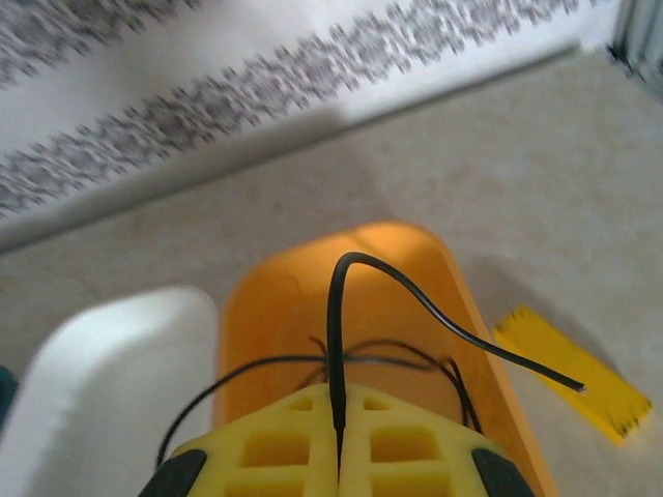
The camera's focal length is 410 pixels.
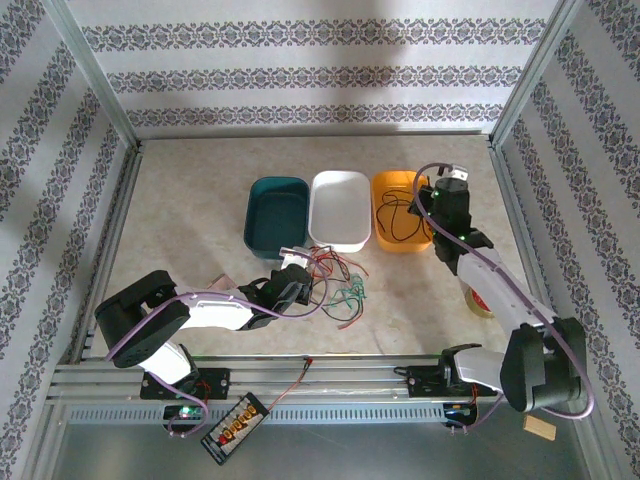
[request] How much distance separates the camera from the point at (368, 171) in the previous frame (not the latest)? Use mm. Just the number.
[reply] 424
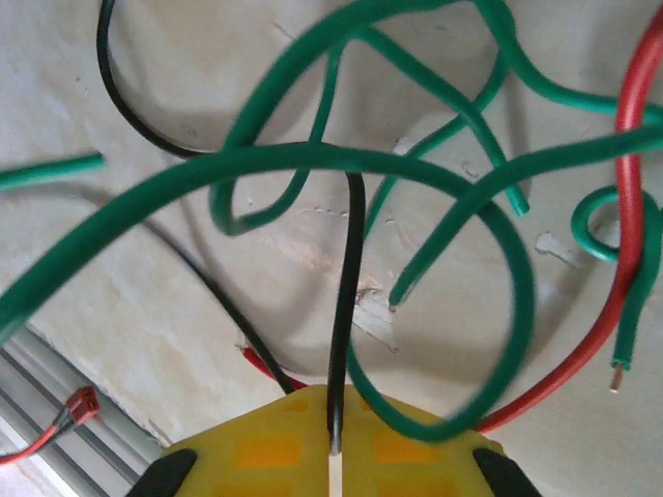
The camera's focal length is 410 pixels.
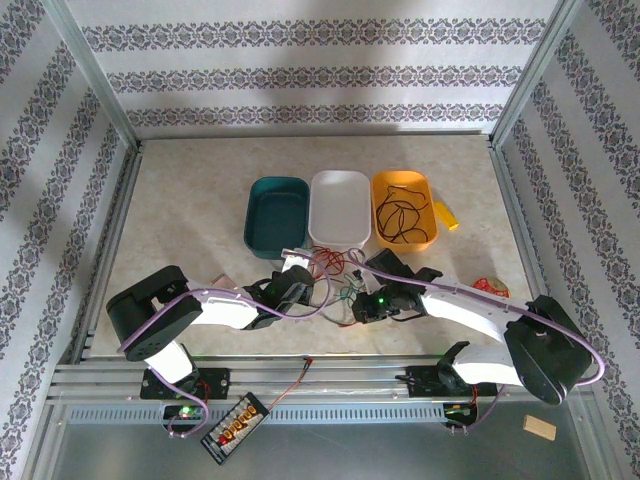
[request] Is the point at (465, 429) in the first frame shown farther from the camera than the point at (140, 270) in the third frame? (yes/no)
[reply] no
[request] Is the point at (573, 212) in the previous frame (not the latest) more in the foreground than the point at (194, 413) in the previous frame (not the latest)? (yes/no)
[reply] yes
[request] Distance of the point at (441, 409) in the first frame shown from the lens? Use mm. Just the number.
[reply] 267
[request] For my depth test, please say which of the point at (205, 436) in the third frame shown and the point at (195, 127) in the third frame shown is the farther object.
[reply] point at (195, 127) in the third frame shown
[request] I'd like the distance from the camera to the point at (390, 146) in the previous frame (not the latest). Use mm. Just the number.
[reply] 97
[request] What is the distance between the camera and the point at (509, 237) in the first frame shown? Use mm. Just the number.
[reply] 330
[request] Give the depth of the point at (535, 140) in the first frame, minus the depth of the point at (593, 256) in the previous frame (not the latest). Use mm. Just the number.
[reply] 299
